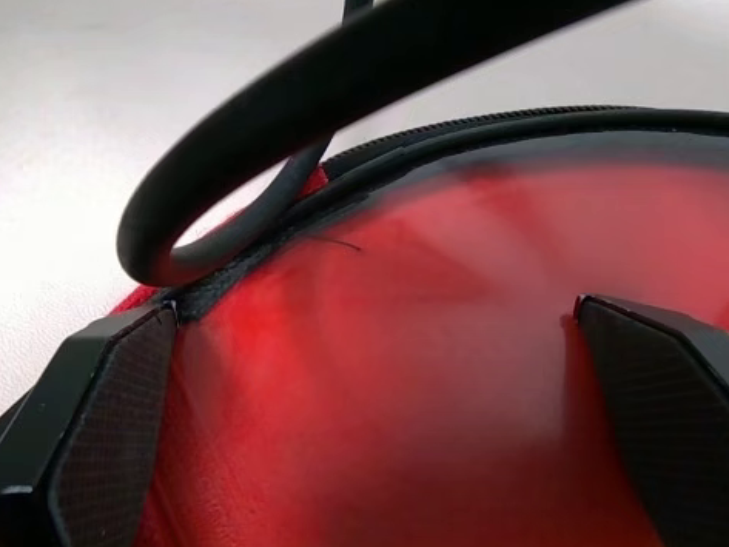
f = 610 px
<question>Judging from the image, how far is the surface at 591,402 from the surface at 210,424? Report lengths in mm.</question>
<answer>Roughly 61 mm.</answer>
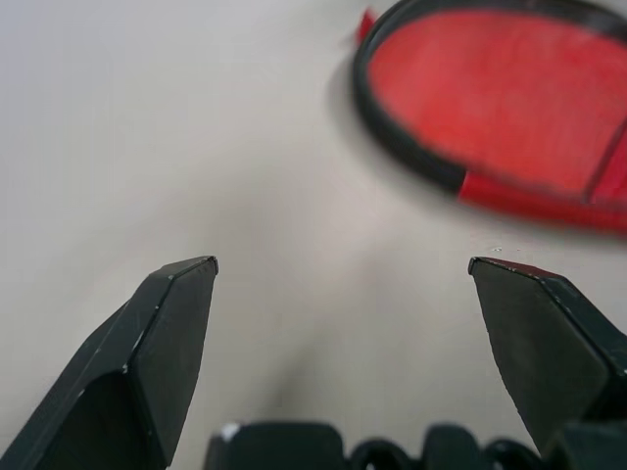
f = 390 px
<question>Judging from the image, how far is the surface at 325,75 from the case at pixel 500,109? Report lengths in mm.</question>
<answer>Roughly 106 mm.</answer>
